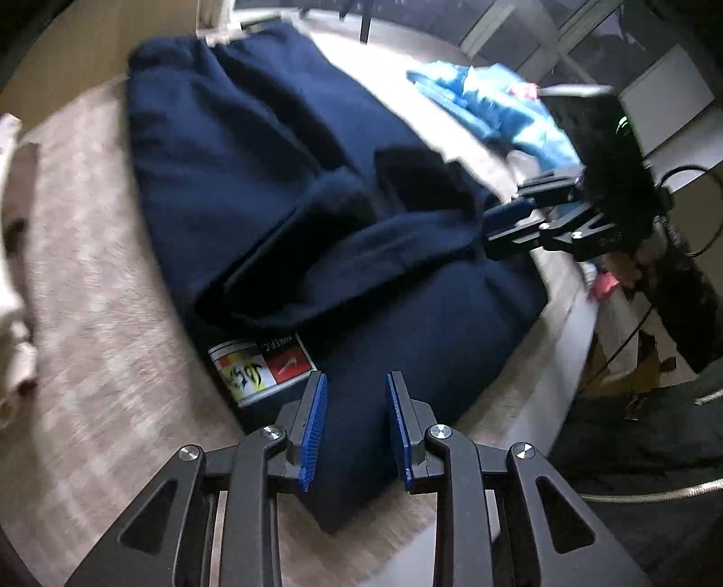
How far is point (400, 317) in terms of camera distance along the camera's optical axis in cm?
15.1

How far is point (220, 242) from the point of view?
0.430 feet

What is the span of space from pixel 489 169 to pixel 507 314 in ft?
0.750

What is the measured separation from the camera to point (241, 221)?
0.139m

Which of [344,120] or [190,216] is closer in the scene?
[190,216]

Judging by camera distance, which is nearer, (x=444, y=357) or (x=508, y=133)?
(x=444, y=357)

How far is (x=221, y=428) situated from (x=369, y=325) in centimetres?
9.5

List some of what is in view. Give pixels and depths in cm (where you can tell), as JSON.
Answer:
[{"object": "plaid bedcover", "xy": [91, 361]}, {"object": "navy garment", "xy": [253, 149], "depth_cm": 15.5}]

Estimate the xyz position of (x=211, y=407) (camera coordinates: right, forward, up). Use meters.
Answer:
(-0.073, 0.118, -0.051)

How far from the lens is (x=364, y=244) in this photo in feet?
0.497

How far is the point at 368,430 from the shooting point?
0.413 feet

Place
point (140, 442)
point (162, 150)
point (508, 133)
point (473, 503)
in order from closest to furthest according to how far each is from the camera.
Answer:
point (473, 503) < point (140, 442) < point (162, 150) < point (508, 133)

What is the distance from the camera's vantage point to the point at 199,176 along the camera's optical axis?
0.453ft

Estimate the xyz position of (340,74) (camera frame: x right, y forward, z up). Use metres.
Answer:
(-0.021, 0.237, 0.264)

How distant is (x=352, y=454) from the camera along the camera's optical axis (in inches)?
4.78

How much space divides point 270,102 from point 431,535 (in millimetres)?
338

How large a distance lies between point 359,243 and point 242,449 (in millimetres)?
117

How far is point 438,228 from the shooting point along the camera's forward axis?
17.7 centimetres
